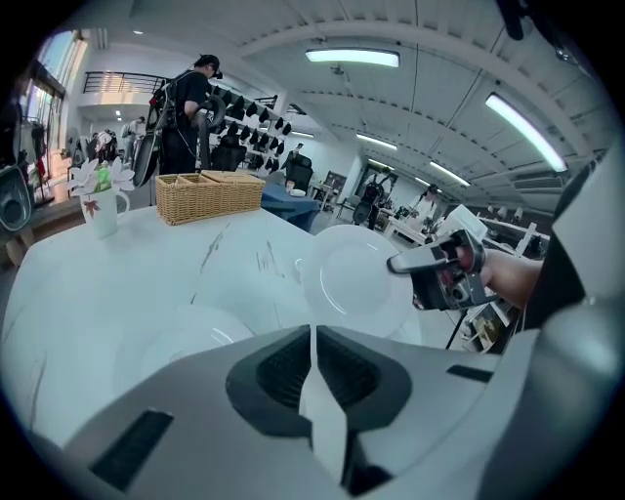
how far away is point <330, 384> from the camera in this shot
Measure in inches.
3.4 in.
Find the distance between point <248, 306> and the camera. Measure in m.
0.182 m from the camera.
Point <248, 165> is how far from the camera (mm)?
It's 2778 mm away.
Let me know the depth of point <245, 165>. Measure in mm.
The depth is 2778 mm.
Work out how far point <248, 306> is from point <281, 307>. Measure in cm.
My estimate is 4.6 cm.
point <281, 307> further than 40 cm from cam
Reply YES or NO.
NO
